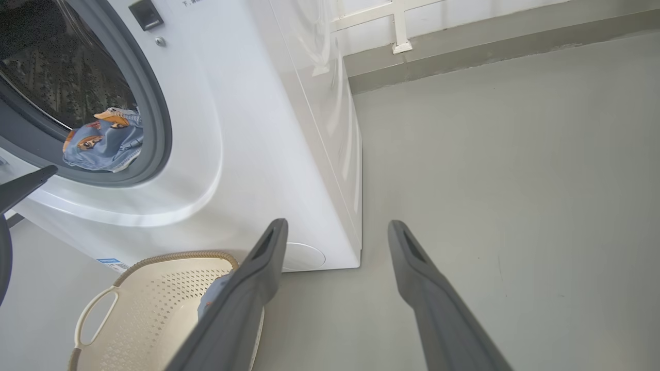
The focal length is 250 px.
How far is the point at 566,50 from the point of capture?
745mm

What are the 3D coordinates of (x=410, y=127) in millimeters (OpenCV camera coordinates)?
(235, -166, 727)

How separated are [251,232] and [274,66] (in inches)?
10.46

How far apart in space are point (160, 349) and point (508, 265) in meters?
0.653

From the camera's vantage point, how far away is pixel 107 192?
0.386m

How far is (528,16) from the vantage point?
83.8cm

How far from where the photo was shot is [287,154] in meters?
0.276

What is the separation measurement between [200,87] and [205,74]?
0.028m

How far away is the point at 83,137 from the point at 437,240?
57.8 centimetres

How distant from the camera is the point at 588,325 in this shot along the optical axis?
0.310 m

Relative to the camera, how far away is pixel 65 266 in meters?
0.792

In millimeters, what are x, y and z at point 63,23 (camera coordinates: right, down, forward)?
(-564, -344, 496)

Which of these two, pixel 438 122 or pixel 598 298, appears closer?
pixel 598 298

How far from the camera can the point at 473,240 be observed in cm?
44.2

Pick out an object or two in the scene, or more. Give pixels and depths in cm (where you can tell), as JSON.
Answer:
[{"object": "white wall", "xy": [490, 10]}, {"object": "narrow white upright bar", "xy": [398, 23], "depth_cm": 88.5}, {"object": "grey baseboard", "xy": [490, 47], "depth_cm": 79.3}]

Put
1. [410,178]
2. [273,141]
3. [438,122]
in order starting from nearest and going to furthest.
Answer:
1. [273,141]
2. [410,178]
3. [438,122]

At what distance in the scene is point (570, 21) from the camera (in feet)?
2.387

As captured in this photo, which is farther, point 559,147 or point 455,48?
point 455,48
